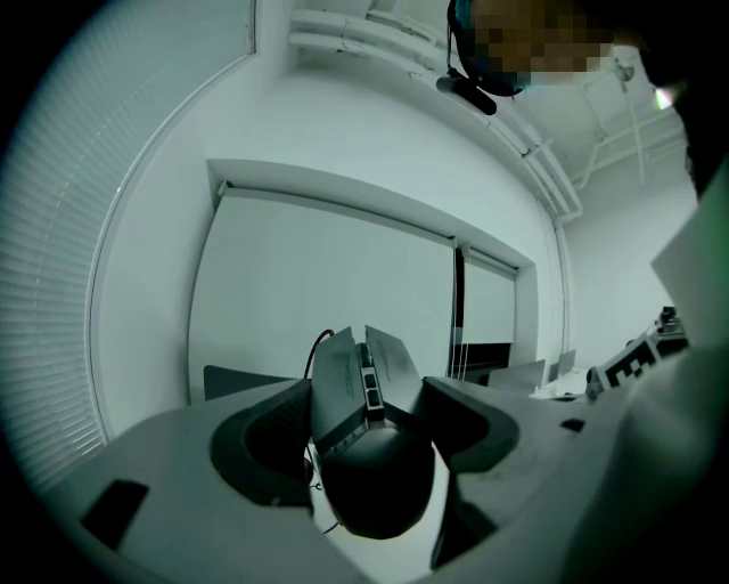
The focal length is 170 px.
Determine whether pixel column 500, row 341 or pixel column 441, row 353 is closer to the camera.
pixel column 441, row 353
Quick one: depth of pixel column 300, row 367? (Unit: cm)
63.6 cm
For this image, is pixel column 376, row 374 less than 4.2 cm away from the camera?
no
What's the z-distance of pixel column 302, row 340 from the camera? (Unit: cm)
65.5 cm
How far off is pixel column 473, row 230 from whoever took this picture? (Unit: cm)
89.8 cm
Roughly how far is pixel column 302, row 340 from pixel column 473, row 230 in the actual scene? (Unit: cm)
108.5 cm
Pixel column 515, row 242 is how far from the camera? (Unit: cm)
101.1 cm
